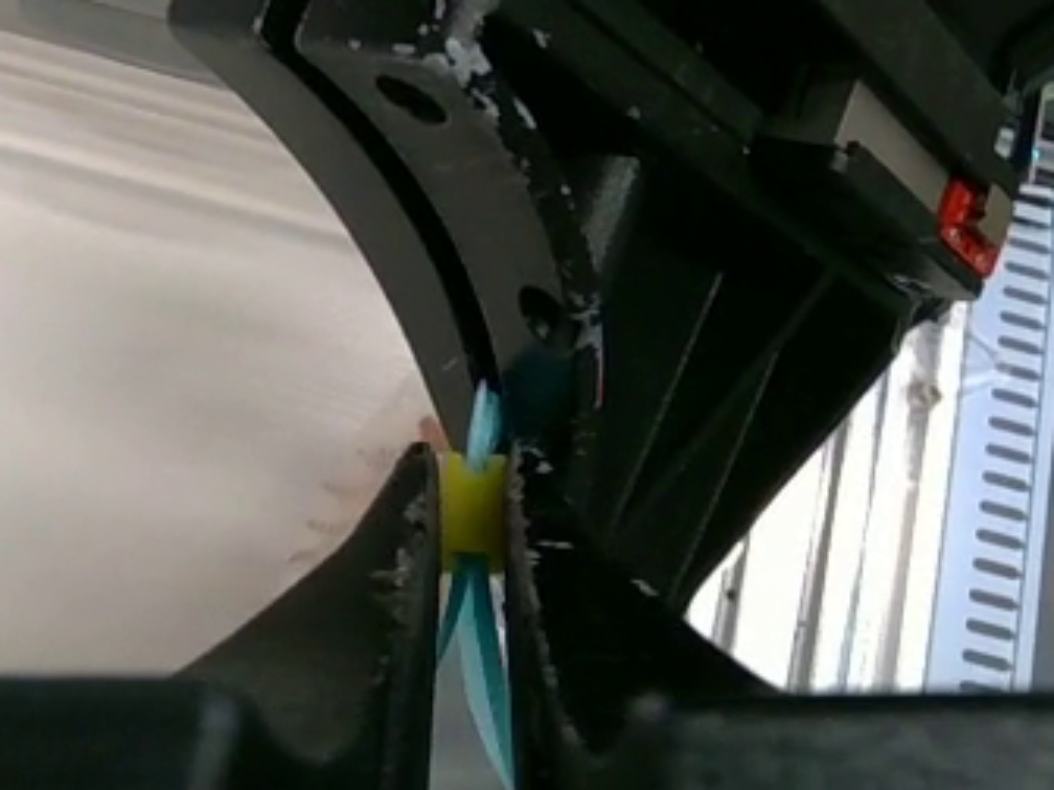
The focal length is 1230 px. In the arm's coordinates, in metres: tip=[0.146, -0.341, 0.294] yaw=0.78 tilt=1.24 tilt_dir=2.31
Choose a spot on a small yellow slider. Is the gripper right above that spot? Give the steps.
Small yellow slider: pixel (468, 503)
Going straight down, the gripper lands at: (386, 671)
Gap right in the image ≈ -0.001 m
Gap up in the image ≈ -0.006 m (measured parallel to the ground, though from here the point appears above the landing spot)
Image right, in the arm's axes = (cos(yaw), sin(yaw)) = (cos(0.78), sin(0.78)) = (0.711, 0.703)
Image up, in the arm's axes = (-sin(yaw), cos(yaw)) = (-0.703, 0.711)
Move = gap right × image right + gap up × image up = -0.001 × (0.711, 0.703) + (-0.006) × (-0.703, 0.711) = (0.004, -0.005) m
Target = tip + move = (0.146, -0.341) + (0.004, -0.005) = (0.150, -0.346) m
Distance to move = √(0.004² + (-0.005)²) = 0.006 m
Lined up (within 0.02 m)? 0.006 < 0.02, so yes
